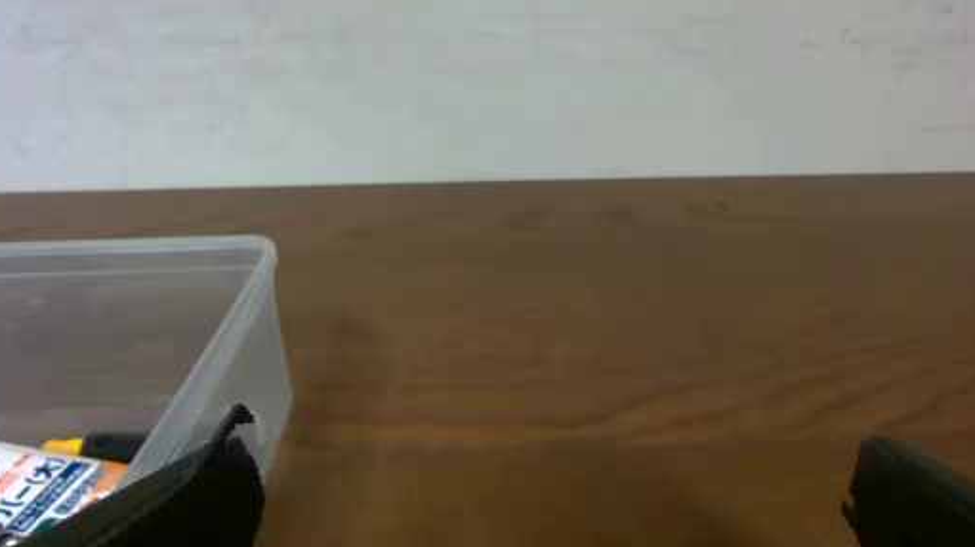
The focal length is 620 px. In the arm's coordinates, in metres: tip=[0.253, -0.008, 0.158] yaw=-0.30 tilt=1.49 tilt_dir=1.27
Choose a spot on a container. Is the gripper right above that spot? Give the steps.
Container: at (111, 334)
Going straight down, the gripper lands: below the image
Gap right in the image ≈ -0.237 m
Gap up in the image ≈ 0.201 m
Image right, in the arm's axes = (cos(yaw), sin(yaw)) = (cos(-0.30), sin(-0.30)) = (0.955, -0.296)
Image up, in the arm's axes = (-sin(yaw), cos(yaw)) = (0.296, 0.955)
Move = gap right * image right + gap up * image up = -0.237 * (0.955, -0.296) + 0.201 * (0.296, 0.955) = (-0.167, 0.262) m
New position = tip + move = (0.253, -0.008) + (-0.167, 0.262) = (0.086, 0.254) m
Length of the move = sqrt((-0.167)^2 + 0.262^2) = 0.311 m
Lined up (within 0.02 m)? 0.311 >= 0.02, so no
